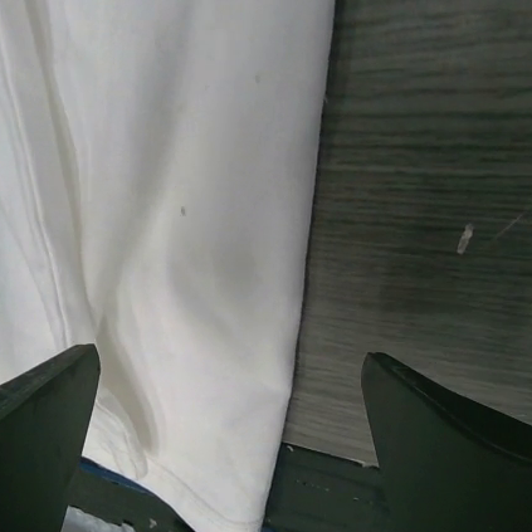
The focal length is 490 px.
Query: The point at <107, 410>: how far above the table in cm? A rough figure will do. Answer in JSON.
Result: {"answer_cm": 2}
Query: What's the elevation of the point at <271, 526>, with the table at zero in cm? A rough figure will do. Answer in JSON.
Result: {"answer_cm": 0}
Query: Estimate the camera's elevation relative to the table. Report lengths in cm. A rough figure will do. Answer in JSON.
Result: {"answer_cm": 14}
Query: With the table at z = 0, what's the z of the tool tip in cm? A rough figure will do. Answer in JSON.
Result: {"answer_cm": 3}
